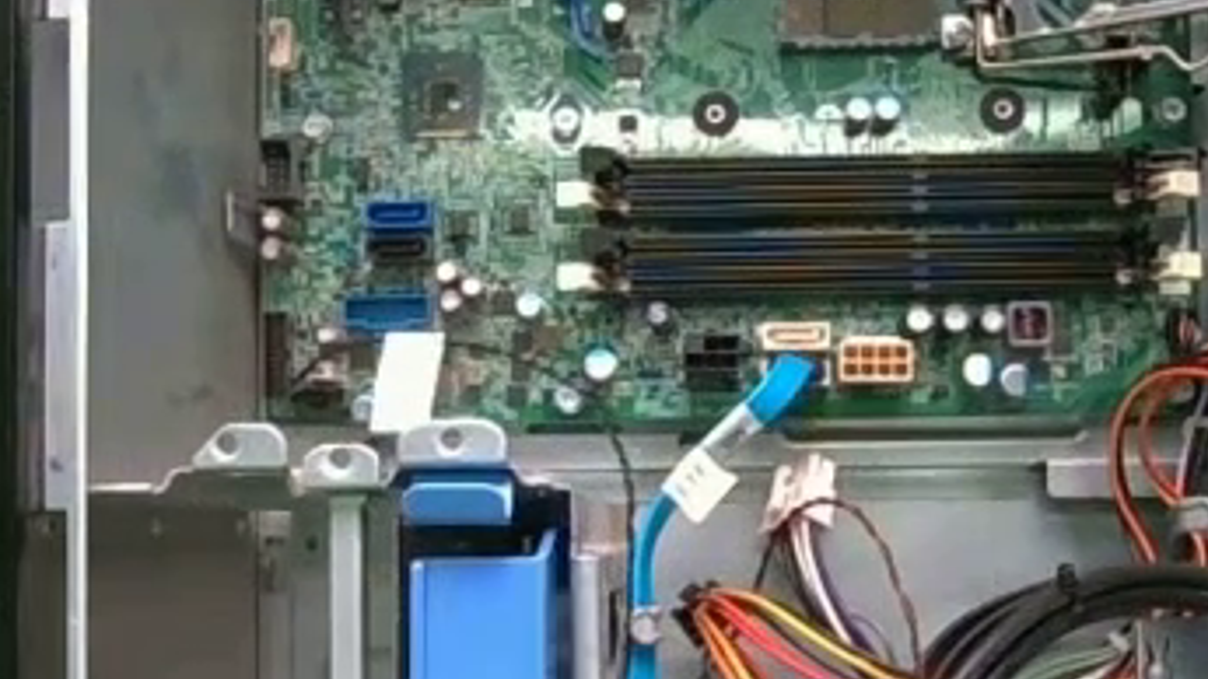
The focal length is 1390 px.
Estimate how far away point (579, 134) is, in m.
0.37
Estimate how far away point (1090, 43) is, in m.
0.36
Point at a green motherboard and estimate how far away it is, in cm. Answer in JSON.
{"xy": [656, 96], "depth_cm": 36.6}
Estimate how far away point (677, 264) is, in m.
0.36
